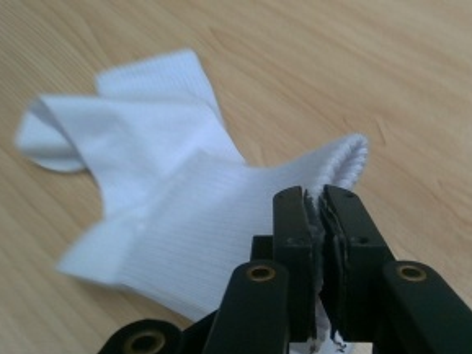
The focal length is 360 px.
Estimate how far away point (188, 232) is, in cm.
18.1
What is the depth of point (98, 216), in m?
0.20
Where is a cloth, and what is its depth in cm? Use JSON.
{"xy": [187, 199], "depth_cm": 19.0}
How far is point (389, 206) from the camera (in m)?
0.20
